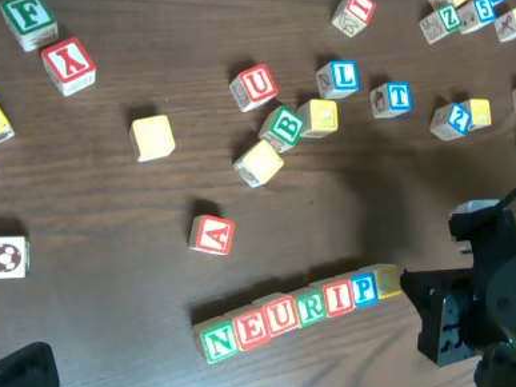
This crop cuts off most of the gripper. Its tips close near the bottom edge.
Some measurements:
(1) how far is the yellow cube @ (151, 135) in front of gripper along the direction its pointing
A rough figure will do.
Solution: 284 mm
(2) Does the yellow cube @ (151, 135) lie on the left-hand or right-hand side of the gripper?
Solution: left
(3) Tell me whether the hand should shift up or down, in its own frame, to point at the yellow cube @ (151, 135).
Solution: down
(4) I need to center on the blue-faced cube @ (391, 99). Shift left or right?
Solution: right
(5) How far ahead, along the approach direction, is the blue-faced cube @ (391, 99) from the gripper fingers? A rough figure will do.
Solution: 397 mm
